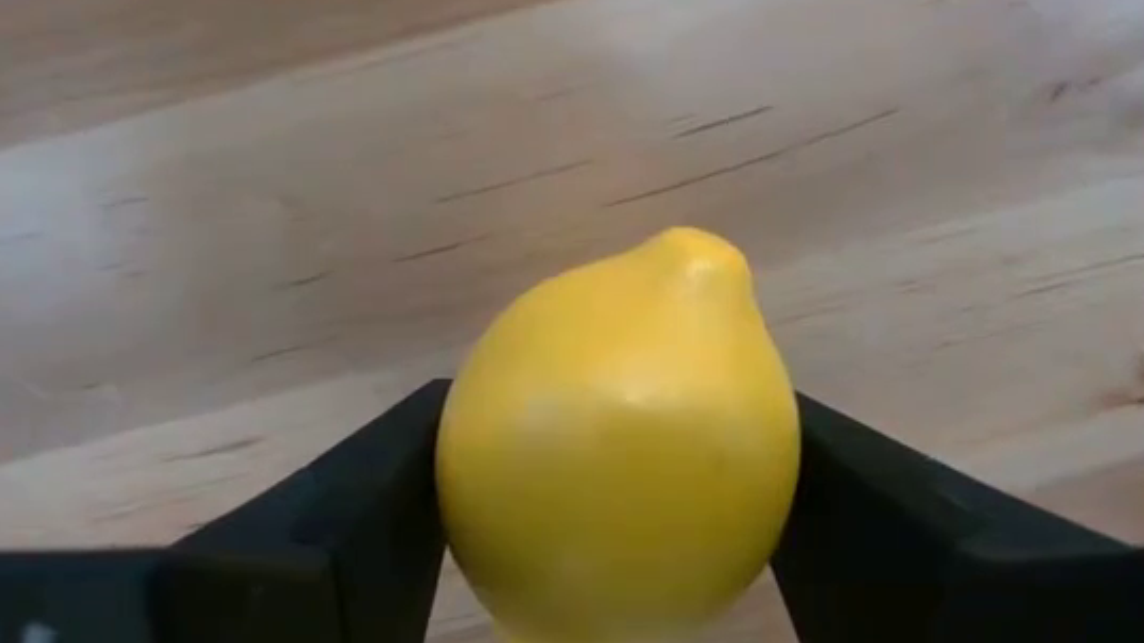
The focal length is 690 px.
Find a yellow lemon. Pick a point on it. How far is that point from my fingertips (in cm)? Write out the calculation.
Where the fingertips would meet: at (604, 407), depth ≈ 10.9 cm
Yellow lemon: at (616, 465), depth ≈ 7.6 cm
Ahead = object depth − fingertip depth = 7.6 − 10.9 = -3.3 cm
Right of the fingertips ≈ -0.2 cm
Down from the fingertips ≈ 0.1 cm
Straight-line distance = √(ahead² + right² + down²) = √((-3.3)² + (-0.2)² + 0.1²) = 3.3 cm
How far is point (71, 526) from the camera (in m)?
0.101
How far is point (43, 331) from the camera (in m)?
0.089
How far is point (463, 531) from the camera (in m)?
0.083
